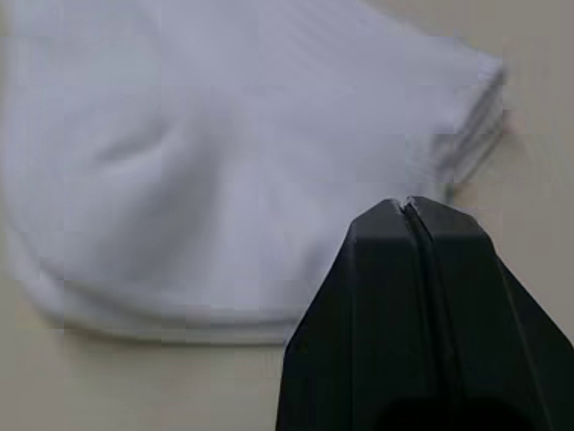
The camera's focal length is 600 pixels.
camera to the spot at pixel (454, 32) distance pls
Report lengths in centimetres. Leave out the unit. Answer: 13.8
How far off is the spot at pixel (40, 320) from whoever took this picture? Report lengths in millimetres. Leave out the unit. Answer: 110
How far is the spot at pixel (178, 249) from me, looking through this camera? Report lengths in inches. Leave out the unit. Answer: 4.3
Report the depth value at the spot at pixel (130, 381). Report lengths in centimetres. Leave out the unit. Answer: 10.5
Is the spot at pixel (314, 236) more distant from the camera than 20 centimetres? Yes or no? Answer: no
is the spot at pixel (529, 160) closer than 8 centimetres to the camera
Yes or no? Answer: no
